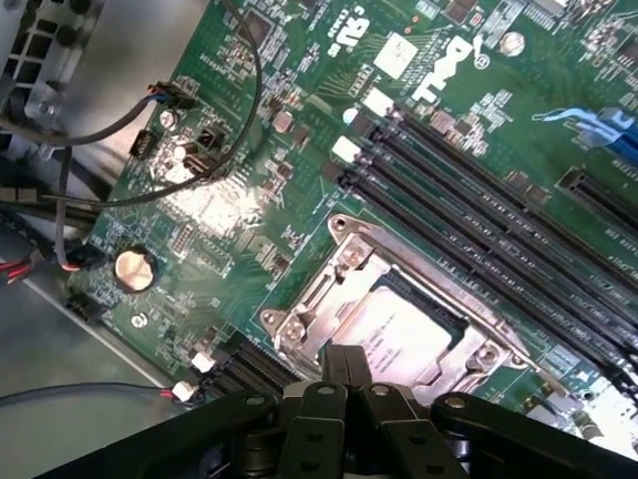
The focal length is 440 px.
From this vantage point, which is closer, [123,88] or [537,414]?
[537,414]

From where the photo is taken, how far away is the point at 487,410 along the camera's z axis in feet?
0.327

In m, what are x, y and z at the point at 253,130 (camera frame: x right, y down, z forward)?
(-0.028, -0.046, 0.185)

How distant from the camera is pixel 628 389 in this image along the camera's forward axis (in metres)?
0.168

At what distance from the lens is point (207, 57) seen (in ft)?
0.594

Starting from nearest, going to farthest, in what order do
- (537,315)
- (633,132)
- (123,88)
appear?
1. (633,132)
2. (537,315)
3. (123,88)

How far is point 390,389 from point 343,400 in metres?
0.015

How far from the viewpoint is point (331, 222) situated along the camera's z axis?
186mm

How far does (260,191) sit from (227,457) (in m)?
0.118

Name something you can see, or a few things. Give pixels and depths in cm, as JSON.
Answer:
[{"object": "green board", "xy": [233, 207], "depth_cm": 19.5}, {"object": "cpu", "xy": [403, 328], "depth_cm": 18.4}]

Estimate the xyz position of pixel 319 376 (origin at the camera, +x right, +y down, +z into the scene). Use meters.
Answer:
(0.000, 0.063, 0.201)

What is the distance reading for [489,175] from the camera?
16.7cm

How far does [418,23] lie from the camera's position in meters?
0.163

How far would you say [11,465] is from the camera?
0.151m

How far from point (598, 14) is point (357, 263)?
123 millimetres

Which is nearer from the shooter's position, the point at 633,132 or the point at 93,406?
the point at 633,132

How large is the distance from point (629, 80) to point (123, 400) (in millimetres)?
243

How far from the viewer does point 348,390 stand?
0.390 feet
